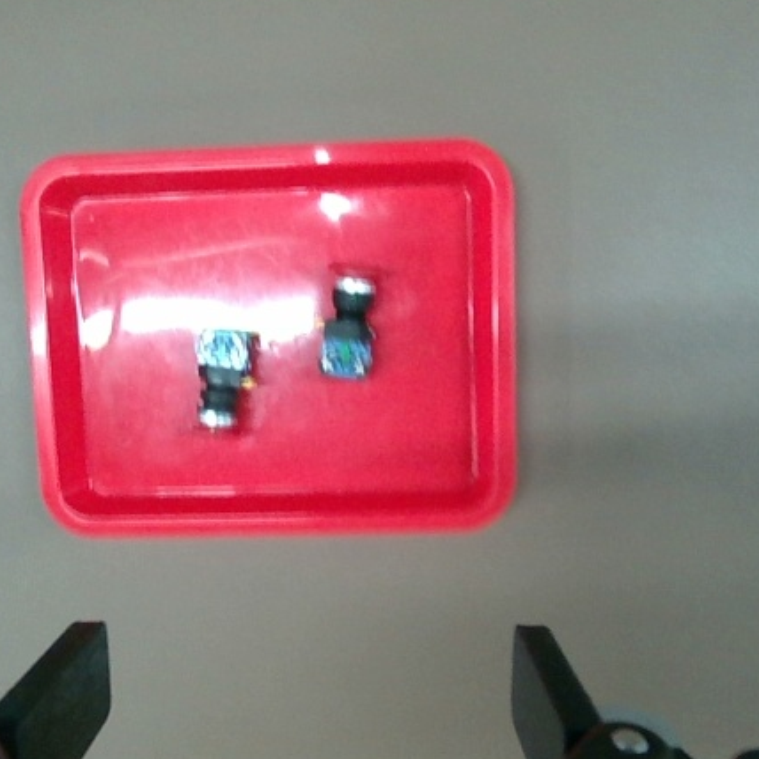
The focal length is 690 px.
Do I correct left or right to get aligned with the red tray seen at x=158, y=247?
left
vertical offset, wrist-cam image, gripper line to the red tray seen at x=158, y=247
up: 14.7 cm
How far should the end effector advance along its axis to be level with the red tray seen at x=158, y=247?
~34.3 cm
